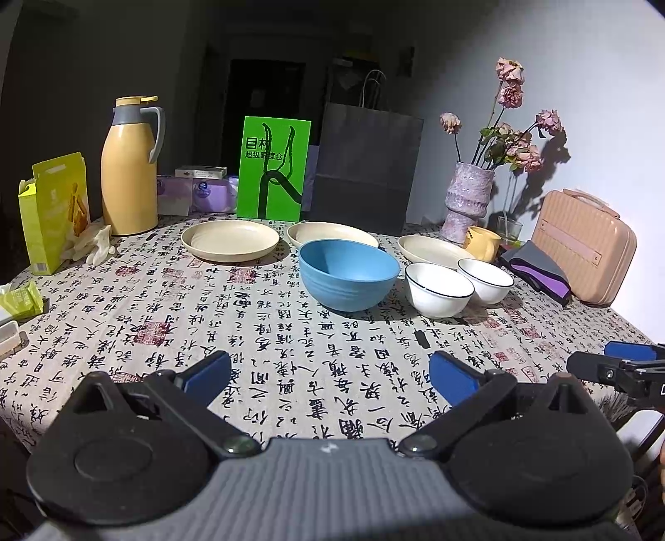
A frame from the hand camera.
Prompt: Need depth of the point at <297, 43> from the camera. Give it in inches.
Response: It's 141.1 inches away.

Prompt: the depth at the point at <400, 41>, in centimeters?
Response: 227.0 centimeters.

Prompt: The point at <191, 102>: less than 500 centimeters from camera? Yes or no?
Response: Yes

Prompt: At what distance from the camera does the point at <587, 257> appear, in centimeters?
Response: It's about 59.7 centimeters away.

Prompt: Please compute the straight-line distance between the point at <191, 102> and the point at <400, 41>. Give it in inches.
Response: About 89.8 inches apart.

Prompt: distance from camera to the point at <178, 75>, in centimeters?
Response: Approximately 216.7 centimeters.

